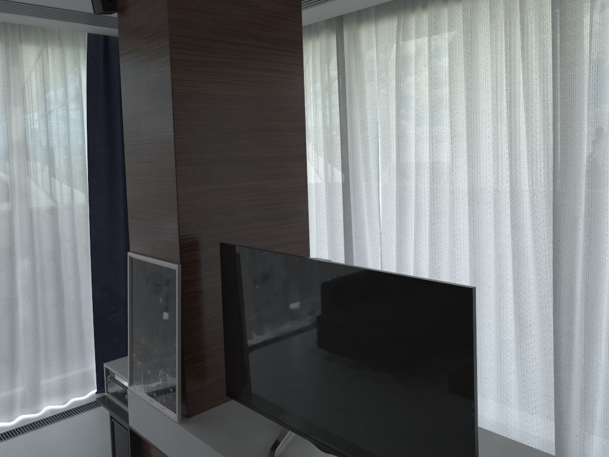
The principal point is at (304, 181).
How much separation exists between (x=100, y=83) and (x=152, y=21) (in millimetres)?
1563

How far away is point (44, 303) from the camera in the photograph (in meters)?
3.56

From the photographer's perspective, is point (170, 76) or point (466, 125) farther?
point (466, 125)

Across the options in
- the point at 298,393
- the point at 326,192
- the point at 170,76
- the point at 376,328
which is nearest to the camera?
the point at 376,328

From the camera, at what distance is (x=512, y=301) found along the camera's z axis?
2.82 metres

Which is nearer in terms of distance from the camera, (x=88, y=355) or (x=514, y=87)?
(x=514, y=87)

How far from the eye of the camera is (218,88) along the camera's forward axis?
2440 millimetres

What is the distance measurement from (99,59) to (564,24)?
2.95 m

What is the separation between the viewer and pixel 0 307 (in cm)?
337

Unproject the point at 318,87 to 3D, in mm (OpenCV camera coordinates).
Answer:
(100, -676, 3760)

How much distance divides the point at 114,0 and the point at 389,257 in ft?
7.16

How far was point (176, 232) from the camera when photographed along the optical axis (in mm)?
2323

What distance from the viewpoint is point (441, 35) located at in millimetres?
3006

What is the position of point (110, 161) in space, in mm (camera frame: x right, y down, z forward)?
(-1400, -145, 3799)

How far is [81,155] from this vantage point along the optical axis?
3659mm

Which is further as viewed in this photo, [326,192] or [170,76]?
[326,192]

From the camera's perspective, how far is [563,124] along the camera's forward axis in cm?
251

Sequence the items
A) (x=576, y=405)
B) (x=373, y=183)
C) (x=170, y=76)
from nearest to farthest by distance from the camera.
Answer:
(x=170, y=76) → (x=576, y=405) → (x=373, y=183)

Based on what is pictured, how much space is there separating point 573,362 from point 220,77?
219cm

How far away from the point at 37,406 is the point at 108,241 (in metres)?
1.16

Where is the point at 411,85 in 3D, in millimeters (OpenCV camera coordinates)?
(653, -581, 3197)

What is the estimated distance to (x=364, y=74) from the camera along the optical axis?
3446 mm

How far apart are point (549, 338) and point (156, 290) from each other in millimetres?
1966
